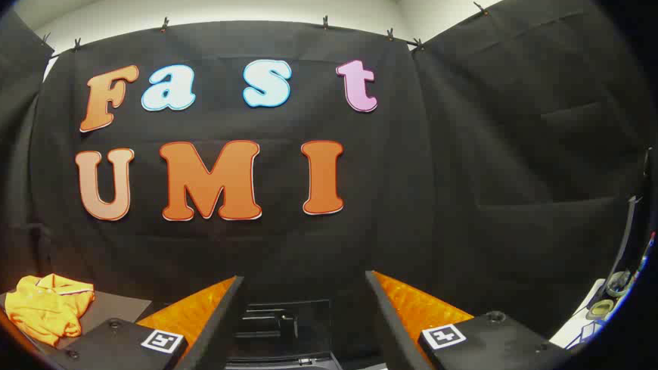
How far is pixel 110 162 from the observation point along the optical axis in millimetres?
688

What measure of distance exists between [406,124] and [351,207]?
1.729 feet

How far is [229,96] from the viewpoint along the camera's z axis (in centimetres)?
85.9

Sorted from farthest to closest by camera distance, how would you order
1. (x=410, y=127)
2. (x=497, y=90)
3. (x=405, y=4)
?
(x=405, y=4) > (x=410, y=127) > (x=497, y=90)

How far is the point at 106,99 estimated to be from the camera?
685mm

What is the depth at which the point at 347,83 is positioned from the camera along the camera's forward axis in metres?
1.037

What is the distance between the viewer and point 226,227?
2.646 ft

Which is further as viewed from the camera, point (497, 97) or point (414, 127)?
point (414, 127)

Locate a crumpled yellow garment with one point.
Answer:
(47, 307)

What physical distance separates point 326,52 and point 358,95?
0.302 metres

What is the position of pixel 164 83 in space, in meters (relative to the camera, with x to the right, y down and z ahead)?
(-0.678, -0.493, 0.786)

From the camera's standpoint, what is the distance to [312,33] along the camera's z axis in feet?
3.391

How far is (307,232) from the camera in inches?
35.35

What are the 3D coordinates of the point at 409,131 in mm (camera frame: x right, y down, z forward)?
(379, -285, 1100)

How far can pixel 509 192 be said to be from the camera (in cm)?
78.1

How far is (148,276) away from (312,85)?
1126mm

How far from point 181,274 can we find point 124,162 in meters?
0.542

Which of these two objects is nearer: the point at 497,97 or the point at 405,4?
the point at 497,97
